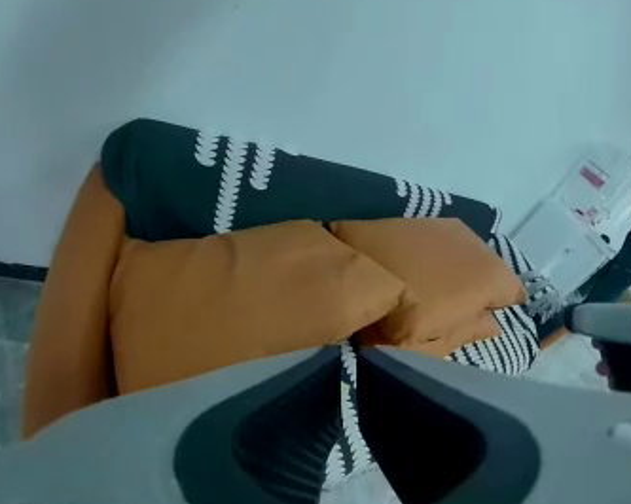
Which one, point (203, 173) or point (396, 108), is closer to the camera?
point (203, 173)

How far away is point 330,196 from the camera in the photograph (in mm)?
770

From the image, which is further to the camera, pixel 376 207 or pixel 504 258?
pixel 504 258

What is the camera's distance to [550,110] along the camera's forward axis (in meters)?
0.89

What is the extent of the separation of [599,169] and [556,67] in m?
0.90

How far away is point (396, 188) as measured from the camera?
2.890ft

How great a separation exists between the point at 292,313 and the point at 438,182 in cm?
81.8

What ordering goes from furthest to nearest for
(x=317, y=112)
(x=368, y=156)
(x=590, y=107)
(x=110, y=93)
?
(x=590, y=107) → (x=368, y=156) → (x=317, y=112) → (x=110, y=93)

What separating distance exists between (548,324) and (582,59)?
1194mm

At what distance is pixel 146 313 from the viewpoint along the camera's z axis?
386 mm

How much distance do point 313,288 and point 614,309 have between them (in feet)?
1.32

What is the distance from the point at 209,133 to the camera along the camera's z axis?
59.4cm

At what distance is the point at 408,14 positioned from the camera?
507 millimetres

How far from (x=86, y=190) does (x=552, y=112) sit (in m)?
1.62

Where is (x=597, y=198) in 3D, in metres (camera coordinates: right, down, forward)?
(1.620, -0.262, 1.172)

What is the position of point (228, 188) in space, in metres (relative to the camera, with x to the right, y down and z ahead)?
(-0.202, -0.142, 0.641)

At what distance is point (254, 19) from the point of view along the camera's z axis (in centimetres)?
45.1

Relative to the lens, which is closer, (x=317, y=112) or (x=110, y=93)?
(x=110, y=93)

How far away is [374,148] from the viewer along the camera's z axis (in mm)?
782

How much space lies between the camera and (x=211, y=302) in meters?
0.42

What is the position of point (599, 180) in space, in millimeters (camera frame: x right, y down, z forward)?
(1641, -364, 1155)

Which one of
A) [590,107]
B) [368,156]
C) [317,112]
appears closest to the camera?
[317,112]

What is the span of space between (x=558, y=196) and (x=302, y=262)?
1.77 m
